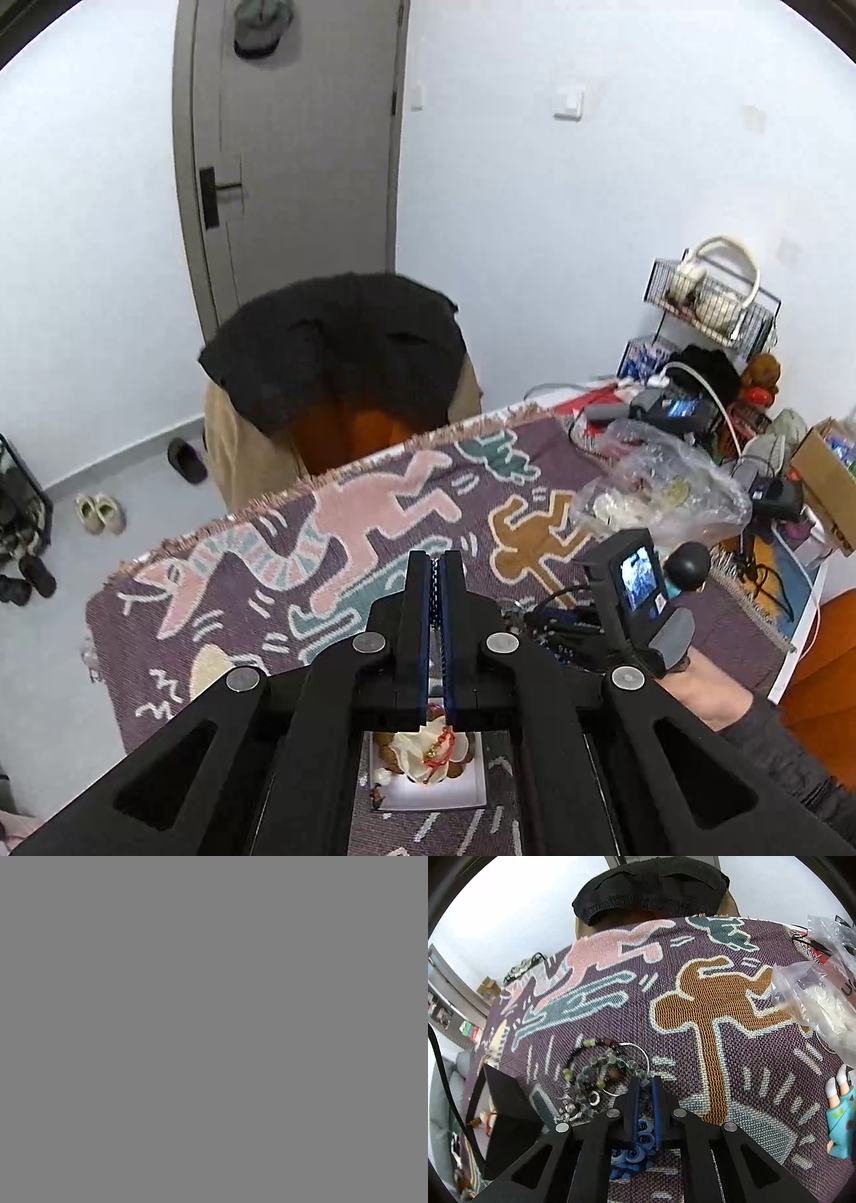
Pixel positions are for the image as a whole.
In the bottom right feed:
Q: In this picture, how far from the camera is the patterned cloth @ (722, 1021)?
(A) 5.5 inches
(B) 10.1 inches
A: A
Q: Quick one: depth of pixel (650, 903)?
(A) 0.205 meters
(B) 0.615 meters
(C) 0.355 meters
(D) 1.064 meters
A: C
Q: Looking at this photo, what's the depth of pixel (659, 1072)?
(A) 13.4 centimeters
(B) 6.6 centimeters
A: A
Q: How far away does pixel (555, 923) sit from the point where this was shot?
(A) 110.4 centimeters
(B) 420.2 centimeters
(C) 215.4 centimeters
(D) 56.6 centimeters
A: A
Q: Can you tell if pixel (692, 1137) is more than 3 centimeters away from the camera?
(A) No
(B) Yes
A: B
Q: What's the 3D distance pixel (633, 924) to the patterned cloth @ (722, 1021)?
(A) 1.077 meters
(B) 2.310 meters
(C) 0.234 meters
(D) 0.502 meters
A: C
